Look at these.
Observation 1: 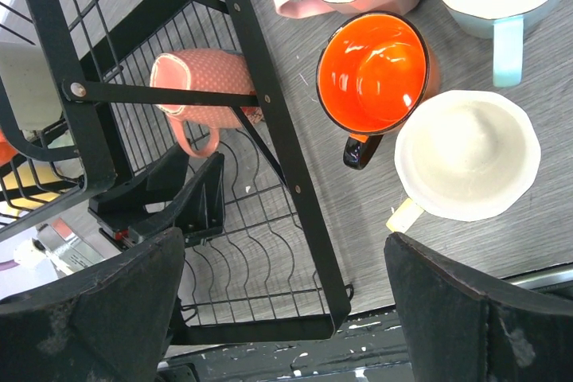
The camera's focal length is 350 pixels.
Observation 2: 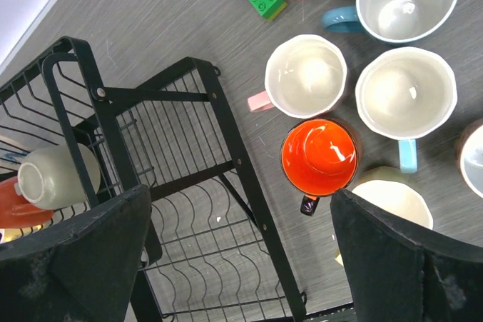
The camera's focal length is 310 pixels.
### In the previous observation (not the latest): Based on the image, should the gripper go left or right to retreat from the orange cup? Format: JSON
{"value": "left"}

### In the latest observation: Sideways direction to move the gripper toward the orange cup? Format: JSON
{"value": "right"}

